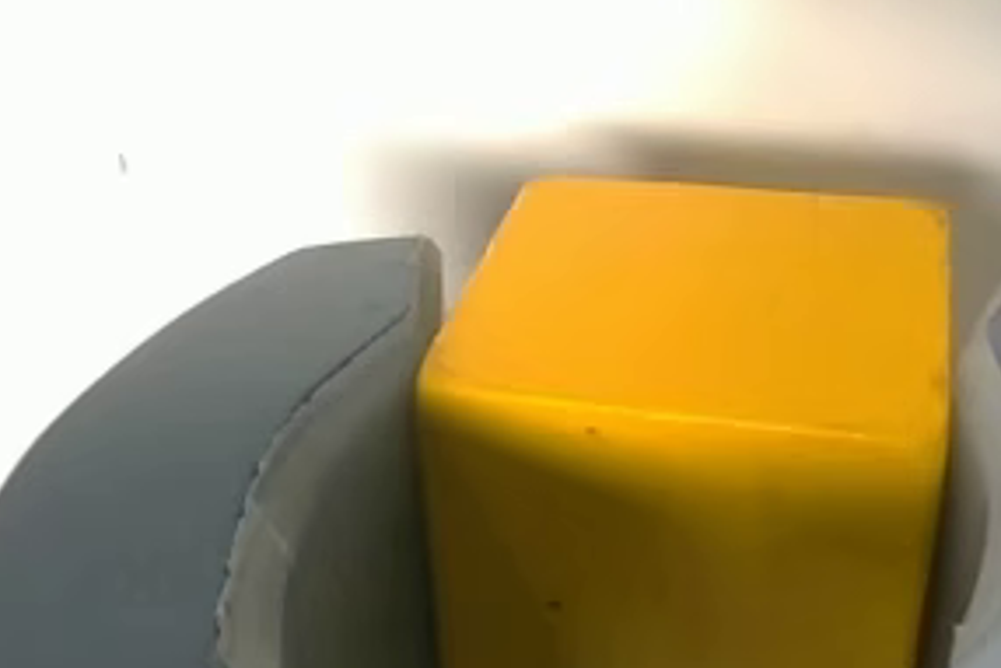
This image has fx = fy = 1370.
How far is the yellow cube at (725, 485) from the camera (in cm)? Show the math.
True size ≈ 3.9 cm
Edges: (417, 473), (942, 494)
Apparent size = √((942 - 417)² + (494 - 473)²) = 525 px
Distance from the camera = focal length · true size / apparent size = 1370 · 3.9 / 525 = 10.2 cm
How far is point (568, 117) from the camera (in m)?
0.163
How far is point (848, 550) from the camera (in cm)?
9.9
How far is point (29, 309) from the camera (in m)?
0.204
